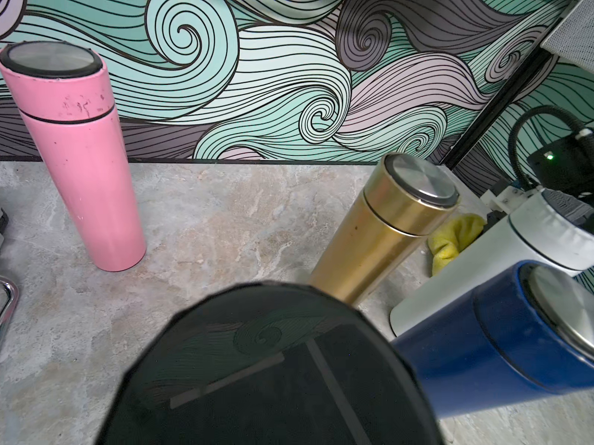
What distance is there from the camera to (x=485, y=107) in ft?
2.409

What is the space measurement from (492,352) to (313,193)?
394 millimetres

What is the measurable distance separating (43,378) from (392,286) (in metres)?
0.453

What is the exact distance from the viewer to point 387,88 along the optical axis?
1.908 ft

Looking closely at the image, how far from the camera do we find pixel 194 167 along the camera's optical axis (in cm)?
46.4

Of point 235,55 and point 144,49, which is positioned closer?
point 144,49

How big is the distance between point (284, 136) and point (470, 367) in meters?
0.495

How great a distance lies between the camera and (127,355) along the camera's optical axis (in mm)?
246

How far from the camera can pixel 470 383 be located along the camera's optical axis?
0.571 feet

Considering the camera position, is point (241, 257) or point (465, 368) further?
point (241, 257)

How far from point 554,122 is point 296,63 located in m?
0.607

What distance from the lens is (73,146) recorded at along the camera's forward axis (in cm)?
17.7

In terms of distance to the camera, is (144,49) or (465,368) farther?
(144,49)

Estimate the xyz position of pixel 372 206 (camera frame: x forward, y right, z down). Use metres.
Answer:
(0.209, 0.059, -0.012)

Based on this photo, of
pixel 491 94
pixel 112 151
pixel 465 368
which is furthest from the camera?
pixel 491 94

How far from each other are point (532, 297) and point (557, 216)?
0.368ft

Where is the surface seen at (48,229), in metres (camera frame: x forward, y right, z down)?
(0.301, -0.335, 0.009)

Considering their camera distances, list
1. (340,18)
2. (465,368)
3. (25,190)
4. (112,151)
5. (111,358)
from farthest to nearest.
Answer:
1. (340,18)
2. (25,190)
3. (111,358)
4. (112,151)
5. (465,368)

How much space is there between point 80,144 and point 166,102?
0.286 meters

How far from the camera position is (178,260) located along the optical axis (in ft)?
1.096

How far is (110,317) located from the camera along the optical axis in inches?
10.34

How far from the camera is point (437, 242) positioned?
1.584 ft

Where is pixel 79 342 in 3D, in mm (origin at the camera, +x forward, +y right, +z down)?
(239, -231, 120)
